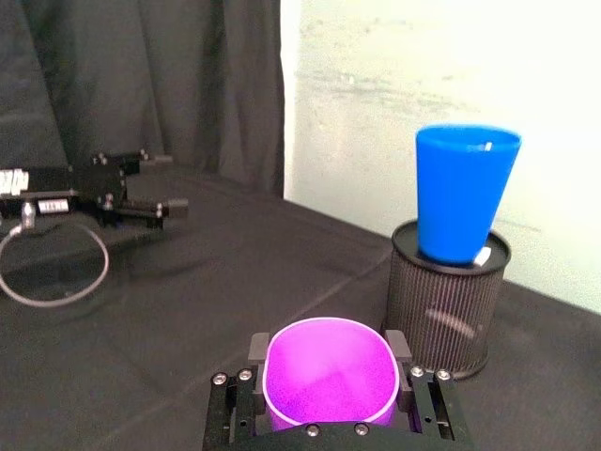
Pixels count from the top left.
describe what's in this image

A wrist camera view of a gripper with a purple cup between its fingers, a blue cup sitting on a dark ribbed container, and another black robot arm at the left over a black cloth.

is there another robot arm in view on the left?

Yes, a black one with its gripper open.

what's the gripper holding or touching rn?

a purple cup

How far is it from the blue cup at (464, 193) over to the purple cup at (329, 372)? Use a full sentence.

The 3D distance between the blue cup at (464, 193) and the purple cup at (329, 372) comes to 13.3 cm.

